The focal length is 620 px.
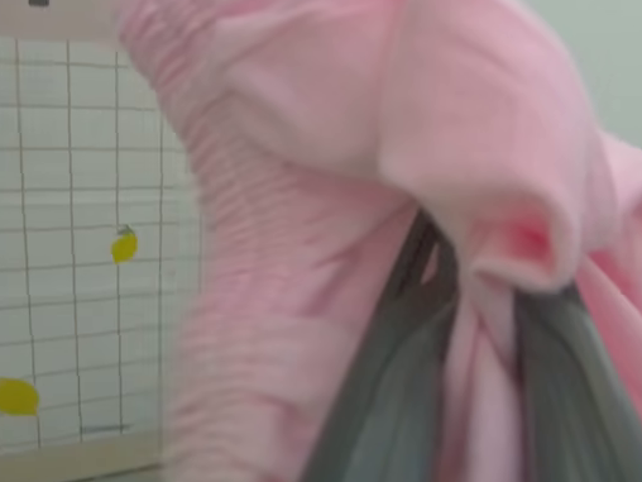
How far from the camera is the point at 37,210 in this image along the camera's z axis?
0.802 meters

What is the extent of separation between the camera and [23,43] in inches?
28.38

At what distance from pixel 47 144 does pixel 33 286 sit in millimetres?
180

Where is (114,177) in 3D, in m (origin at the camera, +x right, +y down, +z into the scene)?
(-0.245, -0.081, 0.808)

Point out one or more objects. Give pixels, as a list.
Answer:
- gathered waistband [205, 95]

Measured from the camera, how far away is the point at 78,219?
81.7cm

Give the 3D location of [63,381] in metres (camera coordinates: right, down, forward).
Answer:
(-0.324, 0.176, 0.903)

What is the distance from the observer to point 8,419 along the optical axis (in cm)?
90.5

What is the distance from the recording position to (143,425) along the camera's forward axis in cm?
96.3

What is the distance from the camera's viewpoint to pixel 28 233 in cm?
80.9

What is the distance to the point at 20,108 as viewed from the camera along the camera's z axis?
74.9 cm

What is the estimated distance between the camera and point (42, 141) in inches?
30.27
